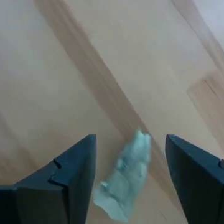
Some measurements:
Moving straight along its axis, the tool tip reaches the level of the single pale green packet seen at 125,176 after 1 centimetre.
In the eye-in-hand camera, the up/down gap between the gripper's aim and the single pale green packet seen at 125,176 is 3 centimetres down.
